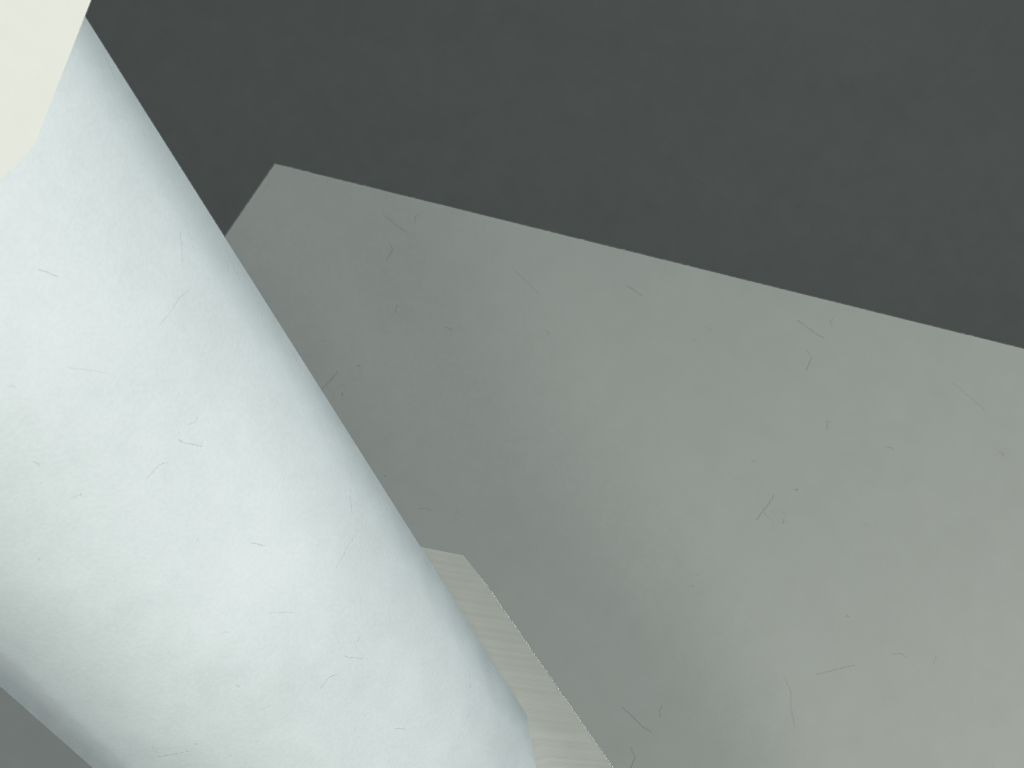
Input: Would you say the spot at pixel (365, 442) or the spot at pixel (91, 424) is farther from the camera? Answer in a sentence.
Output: The spot at pixel (365, 442) lies farther out.
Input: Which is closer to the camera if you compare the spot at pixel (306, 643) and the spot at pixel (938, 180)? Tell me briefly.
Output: The spot at pixel (306, 643), by the look of it.
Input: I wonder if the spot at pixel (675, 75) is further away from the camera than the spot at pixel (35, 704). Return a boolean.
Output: true
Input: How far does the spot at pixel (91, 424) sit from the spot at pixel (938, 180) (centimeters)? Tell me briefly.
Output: ~146 centimetres
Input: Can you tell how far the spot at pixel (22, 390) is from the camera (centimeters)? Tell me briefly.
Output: Roughly 28 centimetres.
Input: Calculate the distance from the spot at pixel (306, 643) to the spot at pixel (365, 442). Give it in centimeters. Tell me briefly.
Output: Approximately 43 centimetres.
